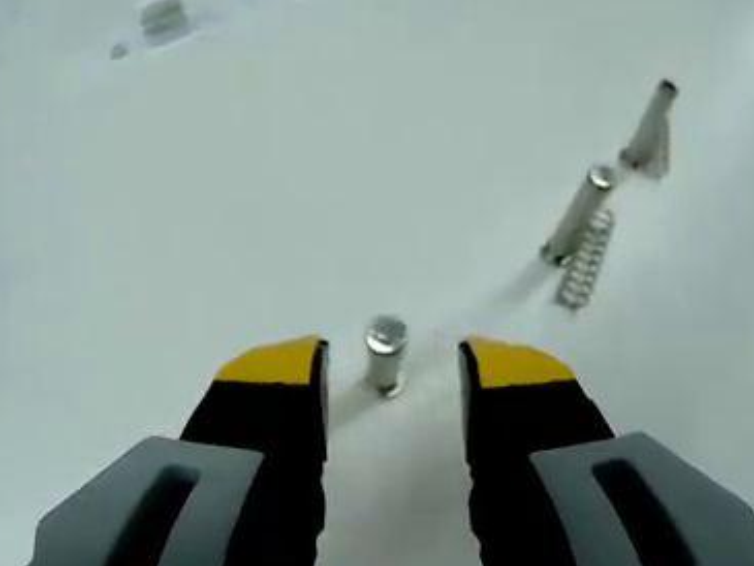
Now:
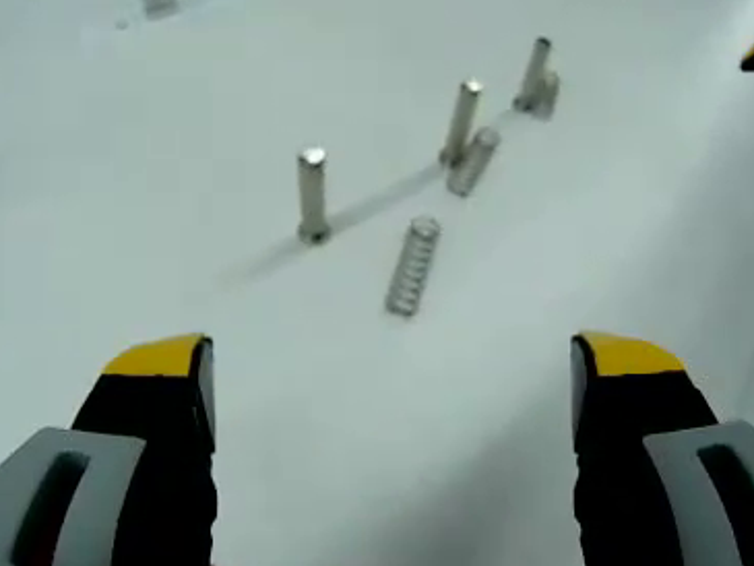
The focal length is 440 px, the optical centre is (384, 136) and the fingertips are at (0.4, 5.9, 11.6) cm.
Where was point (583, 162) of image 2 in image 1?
[706, 237]
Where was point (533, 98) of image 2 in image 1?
[646, 152]
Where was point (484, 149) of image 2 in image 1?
[598, 236]
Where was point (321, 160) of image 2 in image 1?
[395, 349]
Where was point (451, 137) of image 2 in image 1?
[561, 231]
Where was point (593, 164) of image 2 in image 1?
[717, 239]
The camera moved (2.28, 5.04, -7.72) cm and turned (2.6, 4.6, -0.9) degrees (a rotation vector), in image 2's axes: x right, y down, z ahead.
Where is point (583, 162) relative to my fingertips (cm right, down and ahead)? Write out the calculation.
Same point in image 1: (706, 237)
Lens distortion: too large to triangulate
Depth ≈ 28.3 cm
Right of the camera ≈ 13.8 cm
Down from the camera ≈ 1.8 cm
Offset = (right, down, depth) - fingertips = (13.8, 1.8, 28.3) - (0.4, 5.9, 11.6) = (13.4, -4.1, 16.7) cm
Would closing now pinch that exact spot? no
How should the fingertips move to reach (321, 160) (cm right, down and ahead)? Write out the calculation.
Same point in image 1: (395, 349)
Lens distortion: significant, but it mostly cancels in the depth
Corrected for the turn = (395, 349) rotated by (-2.6, -4.6, 0.9) degrees = (356, 374)
Disparity in y = 374 - 160 = 214 px
Pixels from centre = 374 - 136 = 238 px
Depth = (focal length * move down - pixels from centre * move ahead) / disparity = (440 * 5.04 - 238 * (-7.72)) / 214 = (2217.6 - (-1837.36)) / 214 = 4054.96 / 214 = 18.9 cm
Right of the camera = (x - centre x) * depth / focal length = (321 - 384) * 18.9 / 440 = -2.7 cm
Down from the camera = (y - centre y) * depth / focal length = (160 - 136) * 18.9 / 440 = 1.0 cm
Offset = (right, down, depth) - fingertips = (-2.7, 1.0, 18.9) - (0.4, 5.9, 11.6) = (-3.1, -4.9, 7.3) cm
Would closing now pinch that exact spot? no
